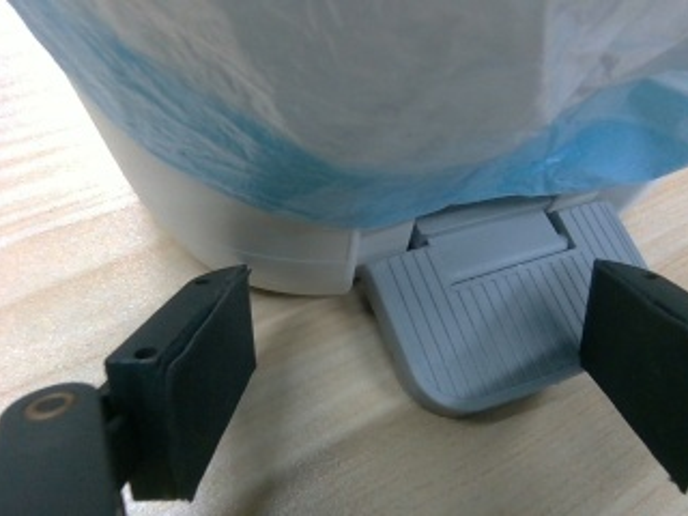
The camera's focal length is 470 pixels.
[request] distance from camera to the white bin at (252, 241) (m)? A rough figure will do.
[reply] 0.09 m
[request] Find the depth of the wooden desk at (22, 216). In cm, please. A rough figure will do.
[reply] 13 cm
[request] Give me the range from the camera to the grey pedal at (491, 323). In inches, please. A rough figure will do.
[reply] 4 in
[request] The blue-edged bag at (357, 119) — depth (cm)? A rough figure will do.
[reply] 6 cm
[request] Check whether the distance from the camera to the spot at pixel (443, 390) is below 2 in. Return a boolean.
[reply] false
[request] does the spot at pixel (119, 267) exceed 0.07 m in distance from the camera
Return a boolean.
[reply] true
